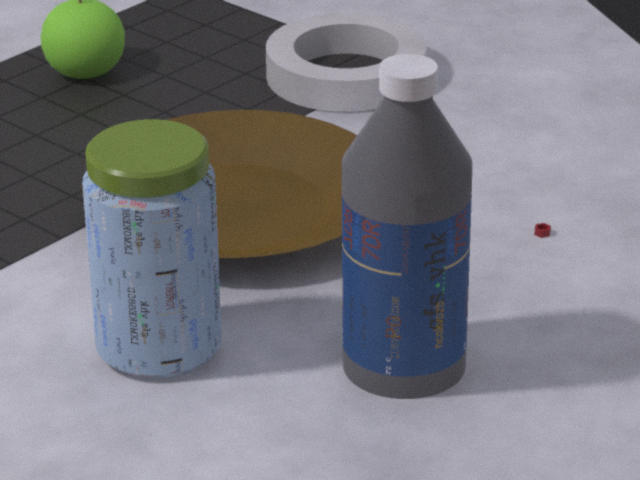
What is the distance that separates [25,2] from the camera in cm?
157.6

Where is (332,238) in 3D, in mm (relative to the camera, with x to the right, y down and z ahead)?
(8, -1, 1207)

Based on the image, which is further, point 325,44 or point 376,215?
point 325,44

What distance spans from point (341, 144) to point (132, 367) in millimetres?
272

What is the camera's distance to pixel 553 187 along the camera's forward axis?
4.299 ft

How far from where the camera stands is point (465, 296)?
109.7cm

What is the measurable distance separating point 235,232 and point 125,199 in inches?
7.65

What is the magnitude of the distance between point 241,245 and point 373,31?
0.962 feet

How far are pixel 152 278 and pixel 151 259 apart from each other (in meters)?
0.01

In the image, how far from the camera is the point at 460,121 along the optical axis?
54.84 inches

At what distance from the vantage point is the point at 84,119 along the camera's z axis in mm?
1397

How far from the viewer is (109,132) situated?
109.7 centimetres

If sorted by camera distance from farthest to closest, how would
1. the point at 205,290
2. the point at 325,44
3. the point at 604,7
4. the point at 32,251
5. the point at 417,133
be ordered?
the point at 604,7
the point at 325,44
the point at 32,251
the point at 205,290
the point at 417,133

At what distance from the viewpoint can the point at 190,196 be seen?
3.517ft

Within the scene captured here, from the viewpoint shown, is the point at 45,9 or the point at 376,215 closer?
the point at 376,215

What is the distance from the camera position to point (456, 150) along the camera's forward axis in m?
1.05

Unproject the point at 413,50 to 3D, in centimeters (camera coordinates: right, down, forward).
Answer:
(6.7, -13.5, 143.3)
